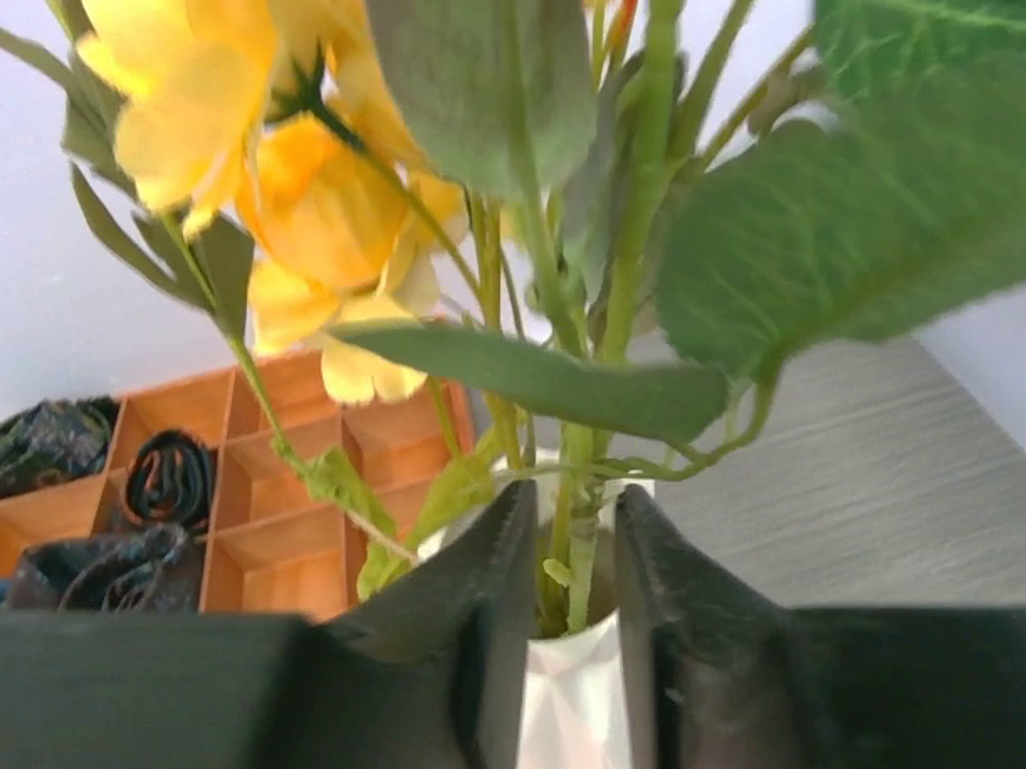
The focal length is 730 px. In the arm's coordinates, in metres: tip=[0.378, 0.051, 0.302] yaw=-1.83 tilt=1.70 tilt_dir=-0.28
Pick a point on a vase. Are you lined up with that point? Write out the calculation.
Vase: at (571, 764)
Going straight down, the gripper lands at: (602, 641)
Gap right in the picture ≈ -0.015 m
Gap up in the picture ≈ -0.011 m
Picture right, in the arm's axes = (cos(yaw), sin(yaw)) = (cos(-1.83), sin(-1.83)) = (-0.256, -0.967)
Picture up, in the arm's axes = (-sin(yaw), cos(yaw)) = (0.967, -0.256)
Move = gap right × picture right + gap up × picture up = -0.015 × (-0.256, -0.967) + (-0.011) × (0.967, -0.256) = (-0.007, 0.017) m
Goal = tip + move = (0.378, 0.051) + (-0.007, 0.017) = (0.371, 0.068) m
Distance to move = √((-0.007)² + 0.017²) = 0.018 m
Lined up (within 0.02 m)? 0.018 < 0.02, so yes
